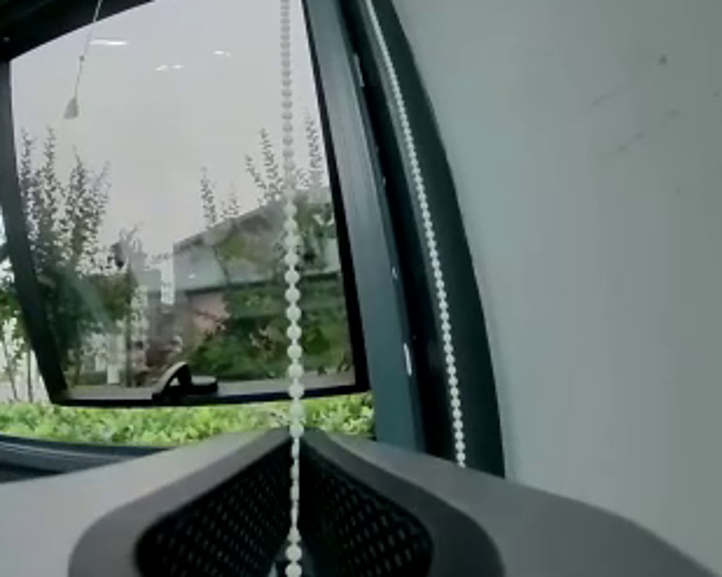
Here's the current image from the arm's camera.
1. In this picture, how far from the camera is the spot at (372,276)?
About 27.9 centimetres
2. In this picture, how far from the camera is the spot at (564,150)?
About 12.8 centimetres
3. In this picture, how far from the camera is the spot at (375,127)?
About 31.2 centimetres
